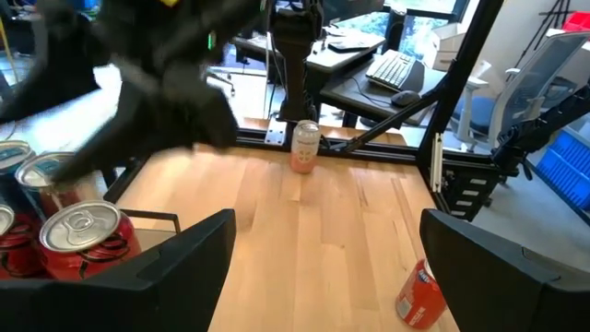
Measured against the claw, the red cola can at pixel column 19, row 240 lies left.
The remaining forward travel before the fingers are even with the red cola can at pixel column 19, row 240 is 3.8 inches.
